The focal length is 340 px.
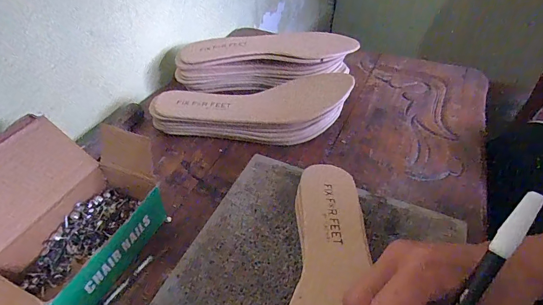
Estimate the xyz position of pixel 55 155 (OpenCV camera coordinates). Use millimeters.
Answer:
(-192, 3, 300)

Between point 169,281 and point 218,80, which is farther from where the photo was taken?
point 218,80

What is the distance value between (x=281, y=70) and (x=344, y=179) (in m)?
0.202

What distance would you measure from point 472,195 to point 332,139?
0.165 m

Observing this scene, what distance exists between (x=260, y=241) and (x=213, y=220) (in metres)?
0.050

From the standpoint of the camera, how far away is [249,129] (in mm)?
402

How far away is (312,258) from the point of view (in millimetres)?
265

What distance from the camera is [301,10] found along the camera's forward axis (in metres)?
1.044

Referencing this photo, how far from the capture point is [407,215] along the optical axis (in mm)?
322

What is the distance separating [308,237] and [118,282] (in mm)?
160

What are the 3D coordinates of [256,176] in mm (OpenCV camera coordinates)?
(-16, 25, 357)

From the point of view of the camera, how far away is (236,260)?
11.31 inches

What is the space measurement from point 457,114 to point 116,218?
0.446 m

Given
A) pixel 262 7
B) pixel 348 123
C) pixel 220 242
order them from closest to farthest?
pixel 220 242
pixel 348 123
pixel 262 7

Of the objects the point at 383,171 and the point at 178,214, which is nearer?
the point at 178,214

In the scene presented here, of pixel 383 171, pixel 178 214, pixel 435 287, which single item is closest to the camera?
pixel 435 287

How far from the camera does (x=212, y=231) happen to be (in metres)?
0.306

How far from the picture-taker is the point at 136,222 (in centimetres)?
29.7

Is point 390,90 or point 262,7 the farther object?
point 262,7

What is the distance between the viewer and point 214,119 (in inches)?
15.68

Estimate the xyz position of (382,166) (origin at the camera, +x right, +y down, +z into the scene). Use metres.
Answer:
(0.128, 0.016, 0.389)

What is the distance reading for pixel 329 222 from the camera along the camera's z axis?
0.291m
